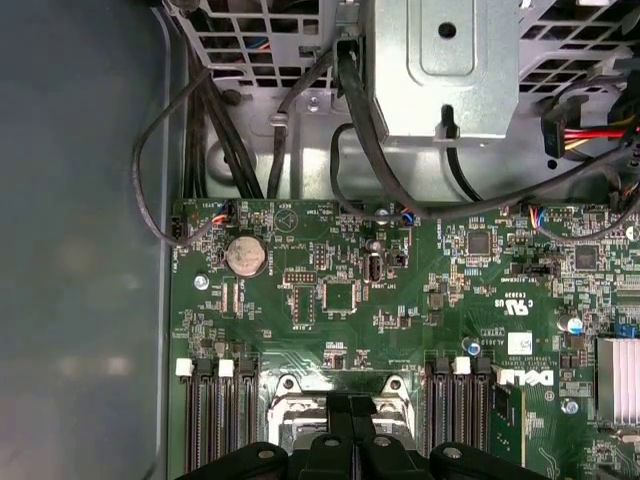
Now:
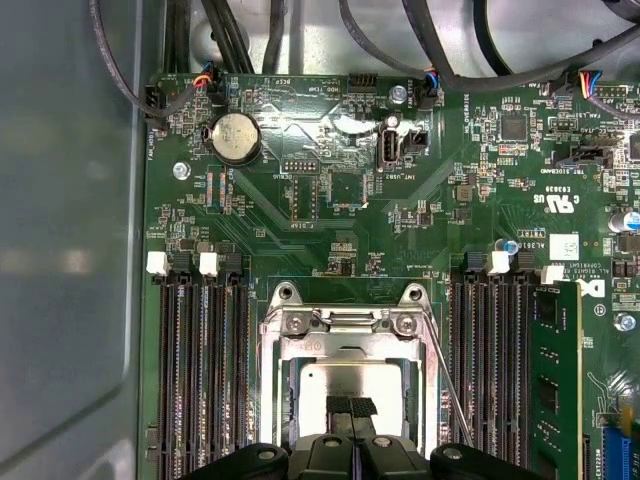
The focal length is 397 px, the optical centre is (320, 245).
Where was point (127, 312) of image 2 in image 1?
[158, 403]
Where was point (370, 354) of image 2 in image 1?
hidden
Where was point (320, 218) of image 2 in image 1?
[317, 321]
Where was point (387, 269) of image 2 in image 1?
[372, 363]
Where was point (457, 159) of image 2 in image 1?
[431, 270]
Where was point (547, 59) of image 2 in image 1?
[508, 179]
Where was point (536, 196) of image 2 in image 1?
[497, 301]
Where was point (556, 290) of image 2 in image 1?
[508, 390]
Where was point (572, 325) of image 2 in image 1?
[518, 421]
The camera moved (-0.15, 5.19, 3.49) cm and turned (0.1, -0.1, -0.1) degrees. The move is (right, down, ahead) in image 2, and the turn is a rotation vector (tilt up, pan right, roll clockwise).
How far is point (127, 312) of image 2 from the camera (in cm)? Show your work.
Same point in image 1: (158, 403)
Lens distortion: small
With the camera's turn undone = (158, 403) rotated by (-0.1, 0.1, 0.1) degrees = (158, 403)
Shift in y = 403 - 312 = 91 px
Pixels from centre = 403 - 245 = 158 px
Depth = (focal length × move down - pixels from centre × move ahead) / shift = (397 × 5.19 - 158 × 3.49) / 91 = (2060.43 - 551.42) / 91 = 1509.01 / 91 = 16.6 cm
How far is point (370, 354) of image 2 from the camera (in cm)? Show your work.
Same point in image 1: hidden, so can't triangulate
Estimated depth ≈ 16.3 cm
